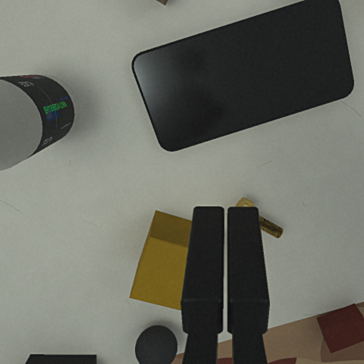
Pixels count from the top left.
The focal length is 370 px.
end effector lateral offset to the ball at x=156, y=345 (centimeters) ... left by 5.9
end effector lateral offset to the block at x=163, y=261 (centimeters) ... left by 4.5
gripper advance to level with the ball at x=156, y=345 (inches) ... 4.3
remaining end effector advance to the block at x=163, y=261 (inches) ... 4.4
